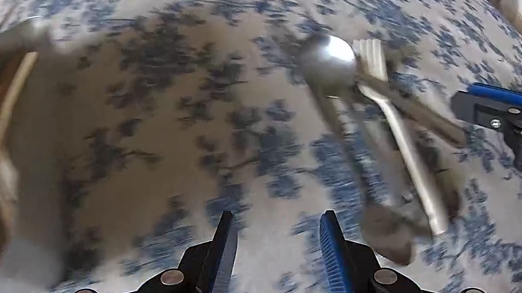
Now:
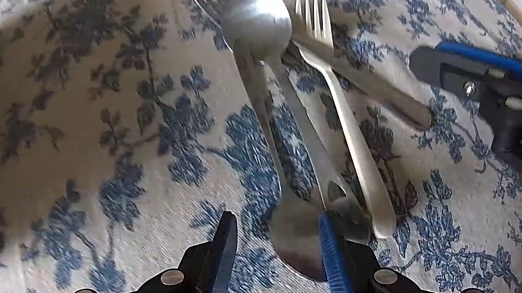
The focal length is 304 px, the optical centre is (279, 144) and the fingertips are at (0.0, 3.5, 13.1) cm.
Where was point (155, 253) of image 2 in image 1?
[264, 258]
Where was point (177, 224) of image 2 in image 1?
[281, 233]
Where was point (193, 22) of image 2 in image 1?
[265, 60]
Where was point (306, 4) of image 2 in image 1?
[362, 46]
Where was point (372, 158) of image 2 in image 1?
[427, 172]
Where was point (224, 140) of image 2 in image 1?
[311, 162]
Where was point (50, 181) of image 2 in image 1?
[149, 200]
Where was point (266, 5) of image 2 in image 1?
[335, 49]
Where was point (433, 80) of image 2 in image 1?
[469, 117]
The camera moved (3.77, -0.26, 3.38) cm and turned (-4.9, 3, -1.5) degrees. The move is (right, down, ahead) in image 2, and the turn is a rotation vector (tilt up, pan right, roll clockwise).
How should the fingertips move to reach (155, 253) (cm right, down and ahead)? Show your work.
Match in image 1: (264, 258)
Lens distortion: too large to triangulate
Depth by eye ≈ 12.2 cm
Right of the camera ≈ -5.6 cm
Down from the camera ≈ 4.9 cm
Offset = (right, down, depth) - fingertips = (-5.6, 4.9, 12.2) - (0.0, 3.5, 13.1) = (-5.6, 1.4, -0.9) cm
Between the fingers? no
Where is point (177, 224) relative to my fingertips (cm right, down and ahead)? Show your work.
Match in image 1: (281, 233)
Lens distortion: too large to triangulate
Depth by eye ≈ 12.9 cm
Right of the camera ≈ -4.6 cm
Down from the camera ≈ 3.6 cm
Offset = (right, down, depth) - fingertips = (-4.6, 3.6, 12.9) - (0.0, 3.5, 13.1) = (-4.6, 0.1, -0.2) cm
Between the fingers? maybe
